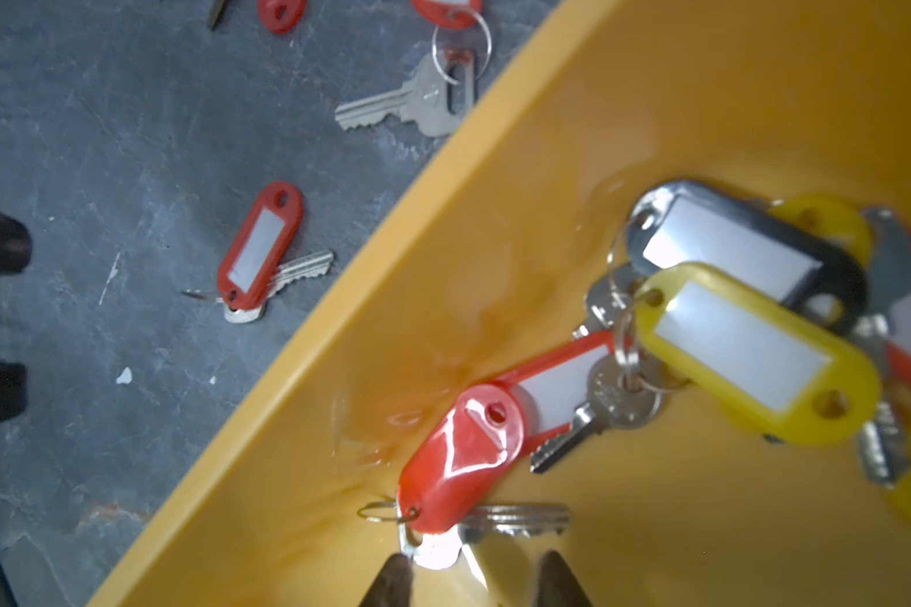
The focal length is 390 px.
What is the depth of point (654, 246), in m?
0.088
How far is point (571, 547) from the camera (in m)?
0.104
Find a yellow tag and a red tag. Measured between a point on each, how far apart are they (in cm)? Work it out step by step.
Yellow tag: pixel (796, 378), depth ≈ 7.6 cm
Red tag: pixel (468, 452), depth ≈ 10.2 cm
Difference in the image plane ≈ 6.8 cm
Depth difference = 10.2 - 7.6 = 2.6 cm
Distance = √(difference in the image plane² + depth difference²) = √(6.8² + 2.6²) = 7.3 cm
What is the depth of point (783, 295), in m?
0.078
